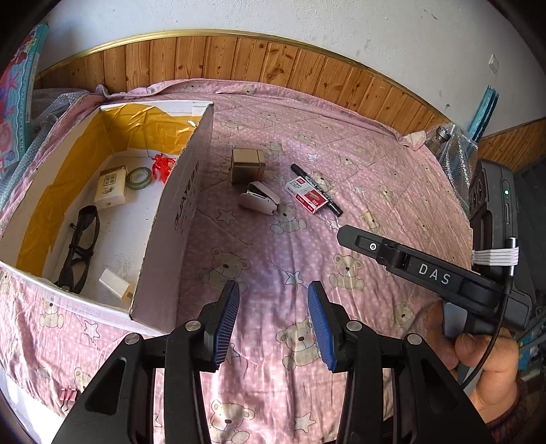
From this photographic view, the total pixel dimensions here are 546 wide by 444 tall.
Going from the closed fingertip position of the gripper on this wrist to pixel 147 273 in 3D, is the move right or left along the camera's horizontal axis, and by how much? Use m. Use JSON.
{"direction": "left", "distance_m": 0.085}

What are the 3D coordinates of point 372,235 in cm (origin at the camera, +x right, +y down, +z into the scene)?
(8.0, 0.3, 15.4)

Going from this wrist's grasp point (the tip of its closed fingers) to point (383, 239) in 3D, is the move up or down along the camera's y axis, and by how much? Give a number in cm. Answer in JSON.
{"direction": "up", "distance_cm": 2.9}

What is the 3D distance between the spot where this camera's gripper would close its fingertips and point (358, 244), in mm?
83

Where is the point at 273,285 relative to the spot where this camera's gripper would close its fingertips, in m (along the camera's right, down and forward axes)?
(0.001, 0.033, 0.130)

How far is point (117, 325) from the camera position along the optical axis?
0.16m

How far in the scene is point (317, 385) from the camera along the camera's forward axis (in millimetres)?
194

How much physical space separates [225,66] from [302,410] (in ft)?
2.62

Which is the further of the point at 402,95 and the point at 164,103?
the point at 402,95

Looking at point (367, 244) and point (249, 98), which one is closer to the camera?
point (367, 244)

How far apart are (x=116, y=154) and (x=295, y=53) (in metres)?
0.57

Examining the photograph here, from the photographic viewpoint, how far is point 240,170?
1.058 ft

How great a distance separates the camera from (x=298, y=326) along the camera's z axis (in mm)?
236

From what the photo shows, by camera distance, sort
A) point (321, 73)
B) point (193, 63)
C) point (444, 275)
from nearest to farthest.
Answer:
point (444, 275)
point (193, 63)
point (321, 73)

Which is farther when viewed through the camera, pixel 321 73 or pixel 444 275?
pixel 321 73

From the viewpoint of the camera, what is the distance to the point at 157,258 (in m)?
0.14

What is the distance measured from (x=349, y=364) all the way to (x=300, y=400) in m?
0.18

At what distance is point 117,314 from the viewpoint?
0.312 ft

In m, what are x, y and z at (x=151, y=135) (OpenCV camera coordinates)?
(-0.220, -0.173, 0.303)

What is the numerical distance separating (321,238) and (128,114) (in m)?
0.39

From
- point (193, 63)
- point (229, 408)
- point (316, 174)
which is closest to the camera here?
point (229, 408)

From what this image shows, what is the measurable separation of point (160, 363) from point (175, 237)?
0.15m

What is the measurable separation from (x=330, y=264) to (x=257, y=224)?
0.404ft

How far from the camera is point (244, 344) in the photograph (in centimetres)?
21.0

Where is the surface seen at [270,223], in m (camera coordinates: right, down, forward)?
(-0.004, -0.013, 0.316)

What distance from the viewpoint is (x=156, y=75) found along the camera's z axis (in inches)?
17.93

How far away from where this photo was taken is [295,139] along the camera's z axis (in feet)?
1.59
